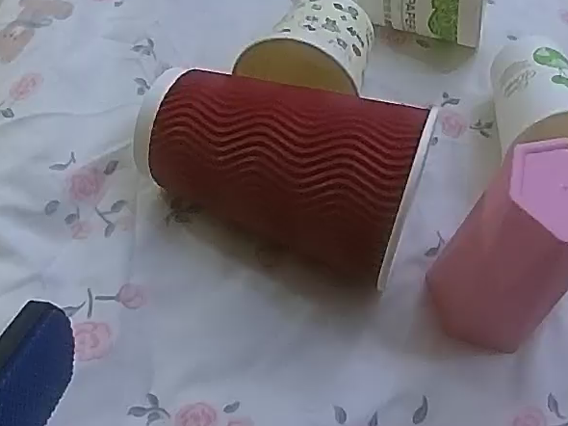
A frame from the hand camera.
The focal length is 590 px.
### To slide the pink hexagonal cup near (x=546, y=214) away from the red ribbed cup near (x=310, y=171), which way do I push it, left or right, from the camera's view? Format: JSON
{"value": "right"}

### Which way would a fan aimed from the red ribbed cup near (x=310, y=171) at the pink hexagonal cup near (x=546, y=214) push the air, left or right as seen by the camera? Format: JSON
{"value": "right"}

